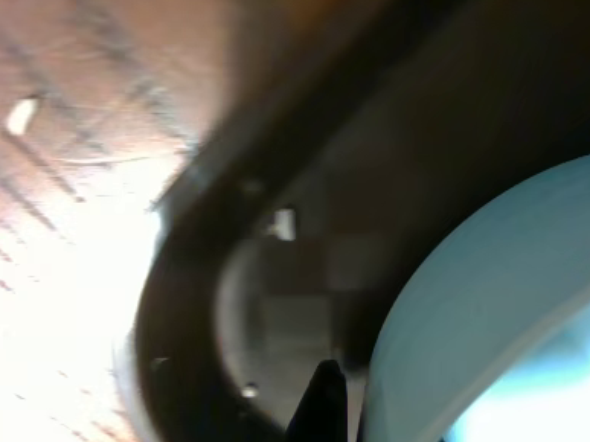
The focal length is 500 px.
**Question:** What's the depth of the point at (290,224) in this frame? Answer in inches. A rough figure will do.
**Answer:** 4 in

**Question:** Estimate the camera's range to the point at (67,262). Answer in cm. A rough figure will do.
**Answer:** 10 cm

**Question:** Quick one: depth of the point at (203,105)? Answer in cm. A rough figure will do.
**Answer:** 9 cm

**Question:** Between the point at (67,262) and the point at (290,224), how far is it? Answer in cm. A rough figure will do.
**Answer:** 4 cm

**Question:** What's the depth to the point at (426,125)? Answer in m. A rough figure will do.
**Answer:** 0.09 m

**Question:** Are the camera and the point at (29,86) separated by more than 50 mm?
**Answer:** yes

